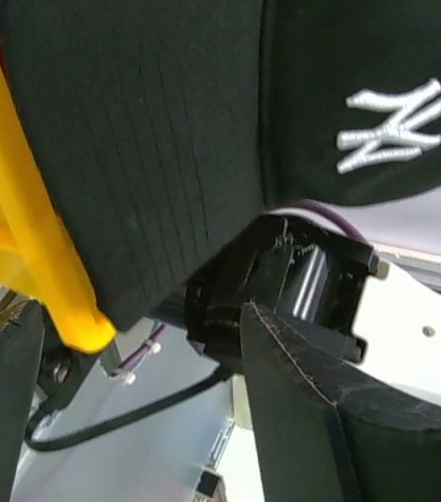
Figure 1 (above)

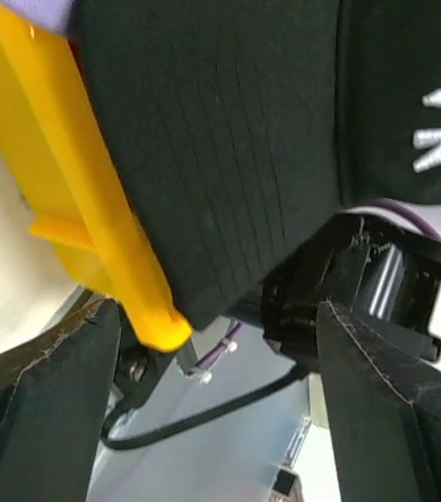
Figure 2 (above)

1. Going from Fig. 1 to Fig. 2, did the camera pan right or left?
left
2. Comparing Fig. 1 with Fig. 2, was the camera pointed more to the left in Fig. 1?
no
